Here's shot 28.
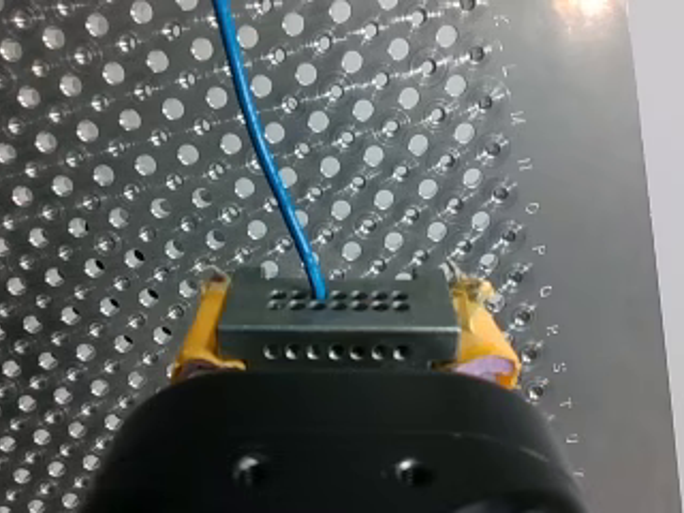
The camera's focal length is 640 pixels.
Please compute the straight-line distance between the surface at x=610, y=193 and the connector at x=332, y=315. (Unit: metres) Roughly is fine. 0.23 m
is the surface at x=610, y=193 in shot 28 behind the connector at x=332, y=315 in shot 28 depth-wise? yes
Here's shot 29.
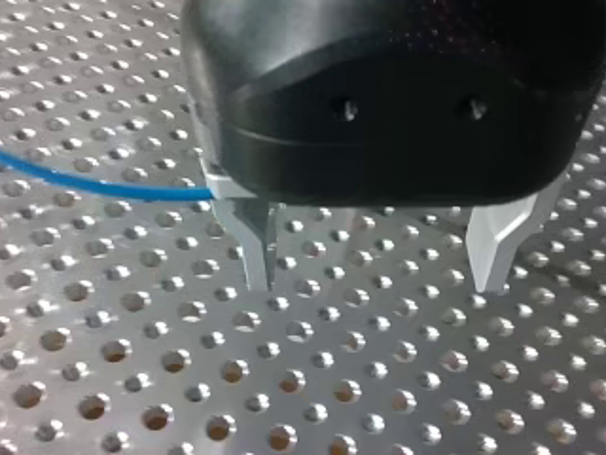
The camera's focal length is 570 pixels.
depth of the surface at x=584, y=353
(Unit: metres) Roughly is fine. 0.22 m
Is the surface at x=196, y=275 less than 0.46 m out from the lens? yes
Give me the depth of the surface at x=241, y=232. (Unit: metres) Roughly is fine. 0.15 m
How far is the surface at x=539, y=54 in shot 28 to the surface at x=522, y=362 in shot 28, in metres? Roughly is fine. 0.15 m
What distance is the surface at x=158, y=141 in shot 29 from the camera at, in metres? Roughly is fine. 0.26 m
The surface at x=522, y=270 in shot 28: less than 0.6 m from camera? yes
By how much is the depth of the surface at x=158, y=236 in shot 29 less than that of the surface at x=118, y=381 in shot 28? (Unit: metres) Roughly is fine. 0.09 m
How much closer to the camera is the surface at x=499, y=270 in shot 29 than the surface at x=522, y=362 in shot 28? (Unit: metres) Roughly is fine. 0.17 m
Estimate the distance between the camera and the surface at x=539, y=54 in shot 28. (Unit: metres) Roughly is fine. 0.28 m
